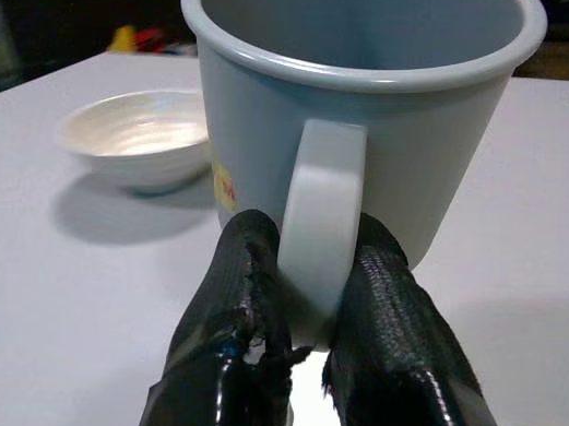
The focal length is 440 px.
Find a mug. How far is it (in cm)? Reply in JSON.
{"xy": [359, 58], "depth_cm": 15.4}
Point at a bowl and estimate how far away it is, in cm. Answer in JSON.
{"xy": [141, 140], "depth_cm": 43.7}
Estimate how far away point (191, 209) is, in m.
0.383
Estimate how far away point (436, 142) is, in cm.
9.4
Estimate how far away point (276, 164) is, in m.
0.102
